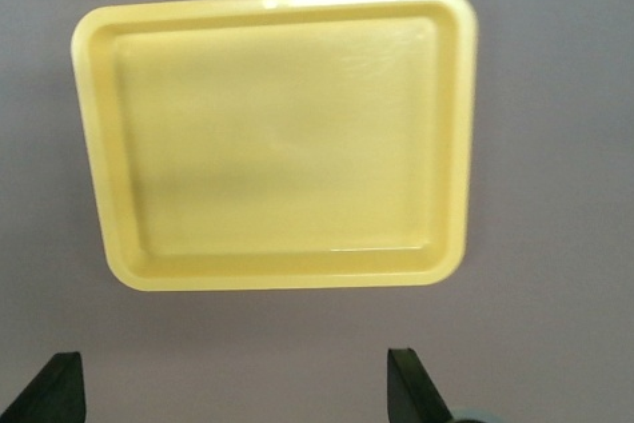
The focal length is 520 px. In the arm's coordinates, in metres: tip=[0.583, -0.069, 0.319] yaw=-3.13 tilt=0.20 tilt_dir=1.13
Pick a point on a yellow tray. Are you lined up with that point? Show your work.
Yellow tray: at (276, 139)
Going straight down, the gripper lands at: (284, 134)
Offset right in the picture ≈ -0.007 m
Offset up in the picture ≈ -0.005 m
Picture right, in the arm's axes = (cos(yaw), sin(yaw)) = (cos(-3.13), sin(-3.13)) = (-1.000, -0.012)
Picture up, in the arm's axes = (-sin(yaw), cos(yaw)) = (0.012, -1.000)
Move = offset right · picture right + offset up · picture up = -0.007 · (-1.000, -0.012) + (-0.005) · (0.012, -1.000) = (0.007, 0.005) m
New position = tip + move = (0.583, -0.069) + (0.007, 0.005) = (0.590, -0.064) m
Distance to move = √(0.007² + 0.005²) = 0.009 m
Lined up (within 0.02 m)? 0.009 < 0.02, so yes
